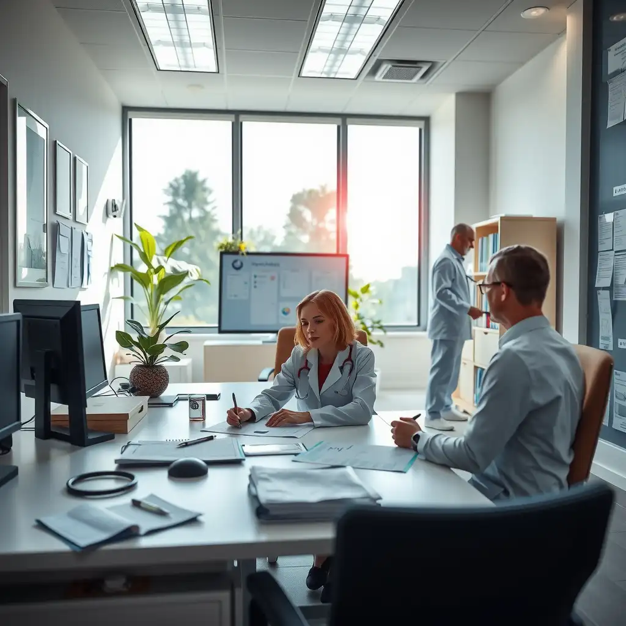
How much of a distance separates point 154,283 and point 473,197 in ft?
10.1

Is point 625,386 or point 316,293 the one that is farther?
point 625,386

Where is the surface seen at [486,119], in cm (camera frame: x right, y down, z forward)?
(159, -177, 555)

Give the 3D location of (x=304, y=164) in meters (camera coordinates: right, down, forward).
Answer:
(-0.09, -1.54, 6.29)

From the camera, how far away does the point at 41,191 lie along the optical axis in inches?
140

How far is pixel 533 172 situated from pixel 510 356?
373 centimetres

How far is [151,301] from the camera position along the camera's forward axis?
5.36 meters

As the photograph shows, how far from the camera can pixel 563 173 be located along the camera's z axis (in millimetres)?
4238

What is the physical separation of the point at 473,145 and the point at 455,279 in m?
1.73

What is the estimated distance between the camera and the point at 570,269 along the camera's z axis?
3.81 m

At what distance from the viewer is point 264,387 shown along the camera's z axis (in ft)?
8.82

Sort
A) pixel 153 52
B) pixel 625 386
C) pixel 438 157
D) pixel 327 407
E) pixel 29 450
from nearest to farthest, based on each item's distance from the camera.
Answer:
1. pixel 29 450
2. pixel 327 407
3. pixel 625 386
4. pixel 153 52
5. pixel 438 157

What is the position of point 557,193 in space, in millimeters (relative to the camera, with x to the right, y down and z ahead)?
(1749, -856, 4336)

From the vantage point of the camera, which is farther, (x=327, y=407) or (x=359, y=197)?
(x=359, y=197)

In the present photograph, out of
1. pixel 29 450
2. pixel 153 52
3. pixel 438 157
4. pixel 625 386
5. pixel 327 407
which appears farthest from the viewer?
pixel 438 157

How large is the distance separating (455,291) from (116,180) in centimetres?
335

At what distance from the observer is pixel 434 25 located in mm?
4055

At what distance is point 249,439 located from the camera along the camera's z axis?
5.79 feet

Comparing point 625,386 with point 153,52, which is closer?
point 625,386

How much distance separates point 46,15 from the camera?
3660 mm

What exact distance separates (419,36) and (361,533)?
13.8 ft

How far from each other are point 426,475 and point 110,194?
15.7 feet

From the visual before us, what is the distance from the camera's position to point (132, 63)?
476cm
